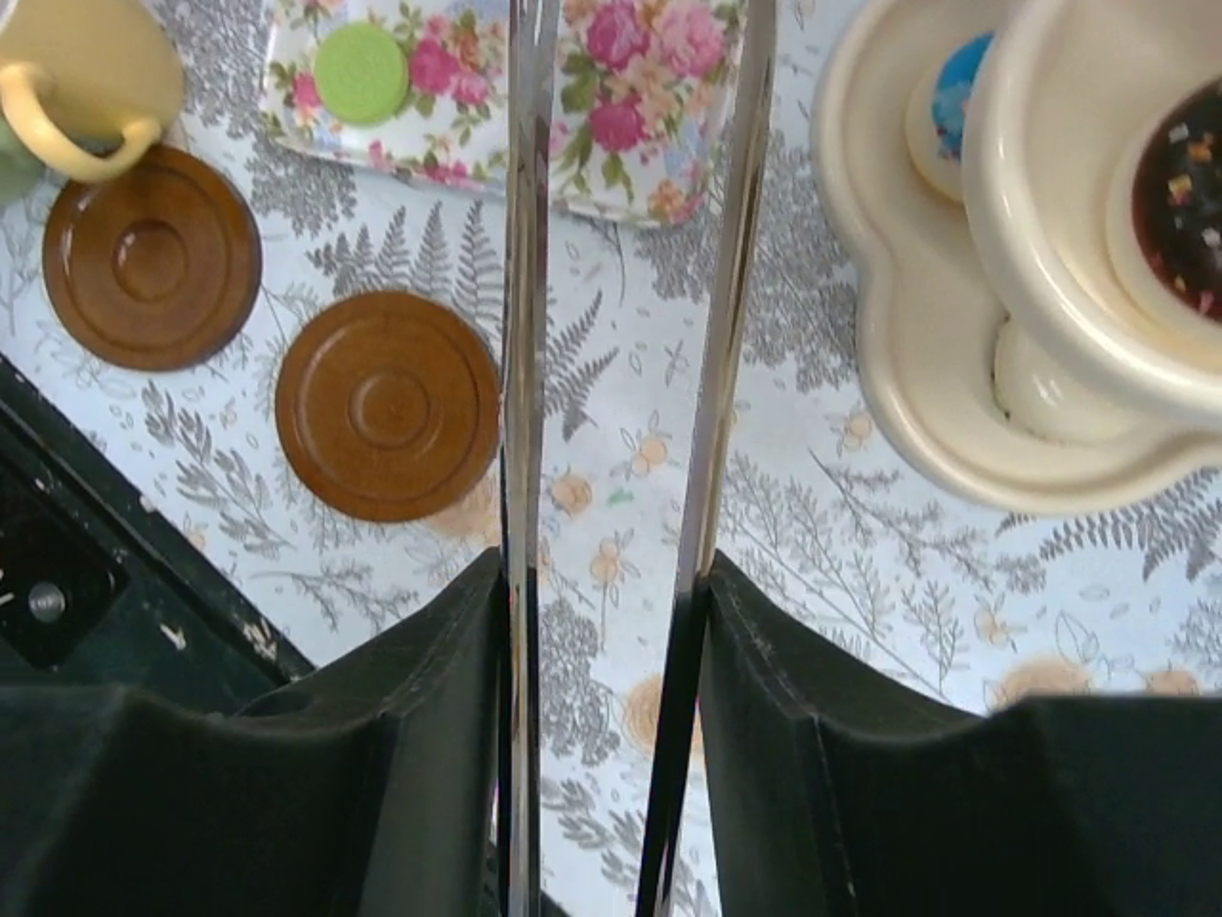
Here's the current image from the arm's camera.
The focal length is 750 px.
<question>If this photo were printed as a transparency, would the green cookie appear on the left or right when viewed face-down?</question>
<answer>Right</answer>
<question>Does the left side of the frame lie nearer to the green cookie than the right side does?</question>
<answer>Yes</answer>
